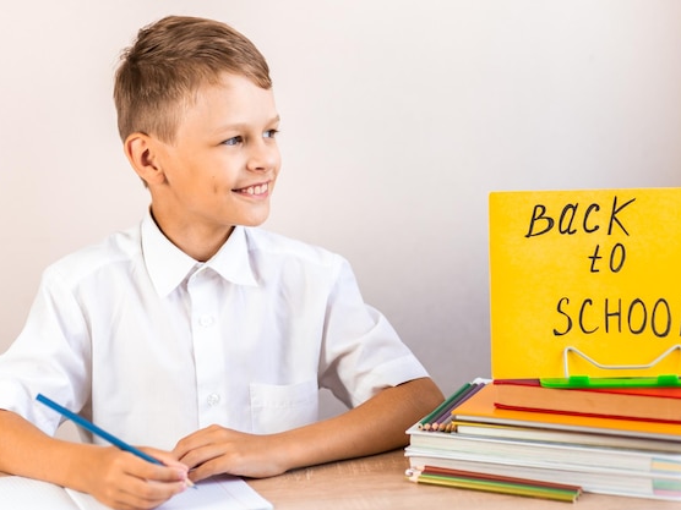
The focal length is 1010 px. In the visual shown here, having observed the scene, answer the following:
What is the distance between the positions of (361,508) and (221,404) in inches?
15.9

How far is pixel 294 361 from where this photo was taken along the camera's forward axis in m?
1.41

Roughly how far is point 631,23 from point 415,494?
950 millimetres

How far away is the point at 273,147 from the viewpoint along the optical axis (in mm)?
1298

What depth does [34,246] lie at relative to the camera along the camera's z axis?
1629 millimetres

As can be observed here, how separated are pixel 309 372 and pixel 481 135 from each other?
1.73 ft

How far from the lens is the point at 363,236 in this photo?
1692mm

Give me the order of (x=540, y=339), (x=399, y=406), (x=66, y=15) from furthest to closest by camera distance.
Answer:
(x=66, y=15) → (x=399, y=406) → (x=540, y=339)

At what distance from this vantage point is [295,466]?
1.14 m

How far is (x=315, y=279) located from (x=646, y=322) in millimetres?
525

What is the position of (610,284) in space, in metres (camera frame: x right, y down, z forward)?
(0.28, 0.03, 1.04)

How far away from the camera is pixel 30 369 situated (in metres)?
1.27

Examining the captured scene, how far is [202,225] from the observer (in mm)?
1361

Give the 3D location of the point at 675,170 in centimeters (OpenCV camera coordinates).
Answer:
(56, -14, 168)

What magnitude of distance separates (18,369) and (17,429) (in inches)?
5.1

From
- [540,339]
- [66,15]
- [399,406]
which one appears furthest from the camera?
[66,15]

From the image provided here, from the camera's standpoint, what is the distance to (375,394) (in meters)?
1.33

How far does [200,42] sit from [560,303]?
59cm

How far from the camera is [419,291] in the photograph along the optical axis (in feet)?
5.61

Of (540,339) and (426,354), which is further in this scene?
(426,354)

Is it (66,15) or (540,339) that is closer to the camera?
(540,339)

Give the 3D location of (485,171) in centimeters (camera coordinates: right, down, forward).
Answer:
(24, -14, 168)

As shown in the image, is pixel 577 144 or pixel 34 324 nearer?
pixel 34 324
